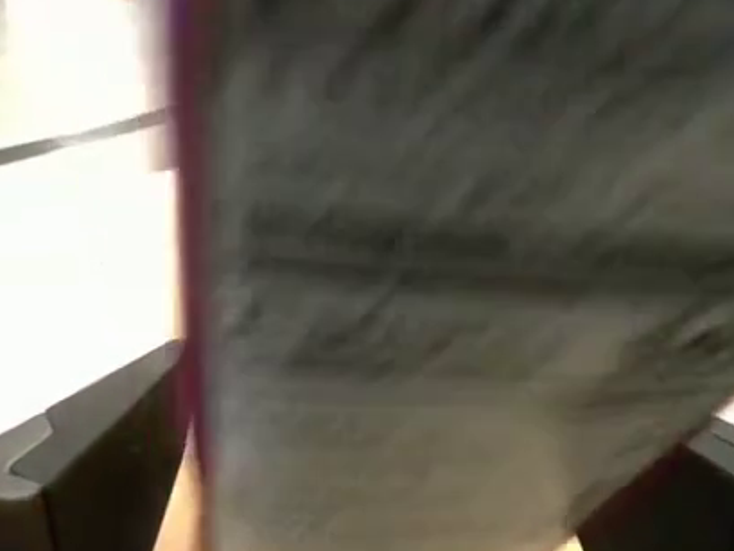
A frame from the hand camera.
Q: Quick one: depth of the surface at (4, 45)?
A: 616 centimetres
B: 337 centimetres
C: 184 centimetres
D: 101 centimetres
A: C
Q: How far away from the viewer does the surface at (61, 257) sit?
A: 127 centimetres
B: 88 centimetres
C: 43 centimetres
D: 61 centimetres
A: A
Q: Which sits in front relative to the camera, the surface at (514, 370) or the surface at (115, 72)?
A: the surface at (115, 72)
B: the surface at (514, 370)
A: B
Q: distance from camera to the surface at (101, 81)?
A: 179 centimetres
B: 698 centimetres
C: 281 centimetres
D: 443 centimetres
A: A
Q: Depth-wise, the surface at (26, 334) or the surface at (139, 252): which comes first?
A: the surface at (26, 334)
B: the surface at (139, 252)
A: A
